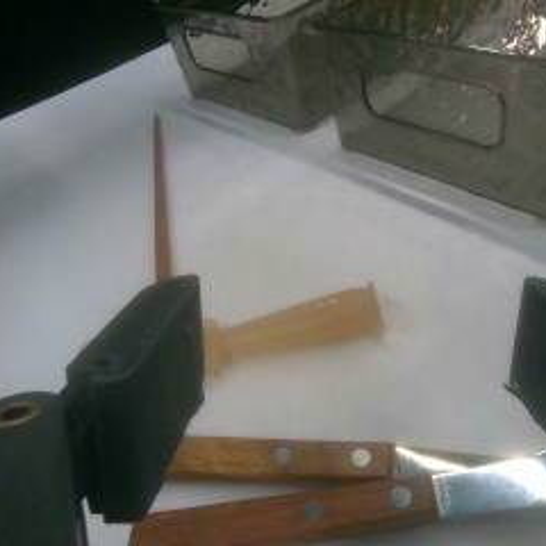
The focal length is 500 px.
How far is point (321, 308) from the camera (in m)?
0.210
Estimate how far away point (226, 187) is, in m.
0.313
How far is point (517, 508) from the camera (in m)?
0.138
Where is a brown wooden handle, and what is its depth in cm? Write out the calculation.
Position in the image: (237, 460)
Endpoints: (281, 482), (283, 441)
Size in pixels = √((283 - 281)² + (482 - 441)²) = 41 px
True size ≈ 1.3 cm
Distance = focal length × true size / size in pixels = 500 × 1.3 / 41 = 15.9 cm
